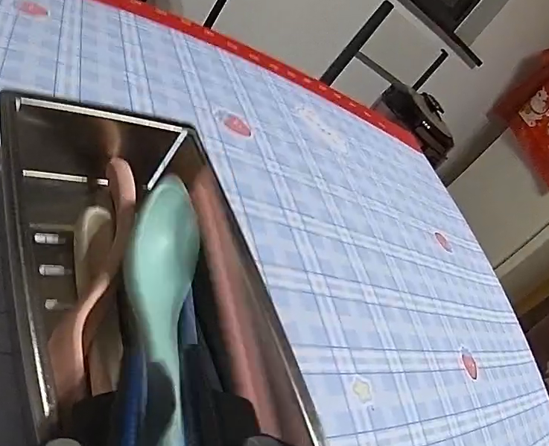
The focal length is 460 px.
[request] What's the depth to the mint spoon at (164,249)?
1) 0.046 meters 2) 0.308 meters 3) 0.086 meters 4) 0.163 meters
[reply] 4
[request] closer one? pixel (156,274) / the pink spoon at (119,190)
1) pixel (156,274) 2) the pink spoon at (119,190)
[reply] 1
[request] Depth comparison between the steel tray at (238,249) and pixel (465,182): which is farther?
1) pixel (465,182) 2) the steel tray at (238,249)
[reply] 1
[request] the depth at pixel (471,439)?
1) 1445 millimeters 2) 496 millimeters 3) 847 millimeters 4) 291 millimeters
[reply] 4
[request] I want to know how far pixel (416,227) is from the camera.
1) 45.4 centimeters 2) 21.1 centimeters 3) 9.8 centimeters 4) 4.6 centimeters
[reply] 1
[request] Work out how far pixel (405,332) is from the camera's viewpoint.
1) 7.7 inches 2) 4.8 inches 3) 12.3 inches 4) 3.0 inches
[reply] 3
